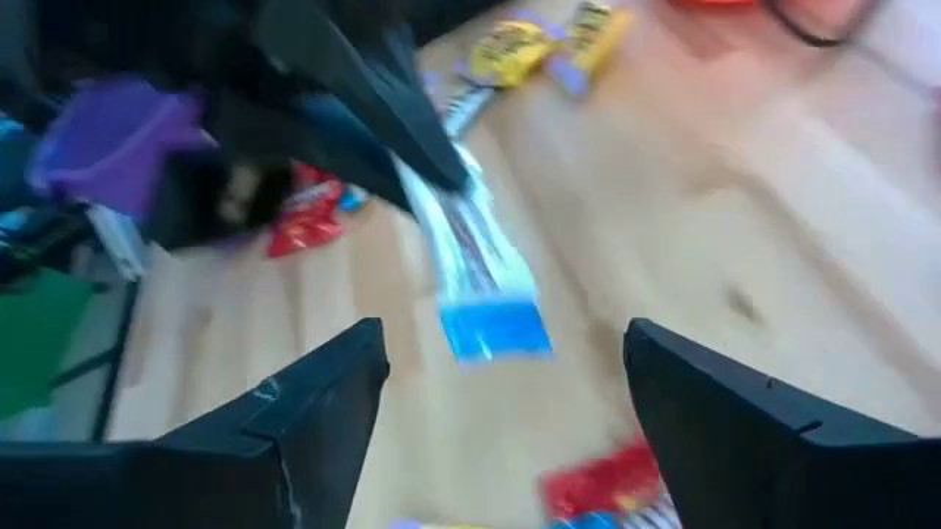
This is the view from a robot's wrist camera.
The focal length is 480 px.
A caption banner slides in from one edge of the photo. From which edge, bottom or top, must it come to cover the red candy packet near (x=309, y=227) before the yellow candy packet near (x=596, y=28)?
A) top B) bottom
B) bottom
With a barrier placed midway between the red candy packet near (x=309, y=227) and the yellow candy packet near (x=596, y=28), which side of it in the image, left or right, would the arm reach to grab the red candy packet near (x=309, y=227)?
A) right B) left
B) left
From the camera's spot, on which side of the red candy packet near (x=309, y=227) should I tell someone to look for the yellow candy packet near (x=596, y=28), left or right?
A) right B) left
A) right
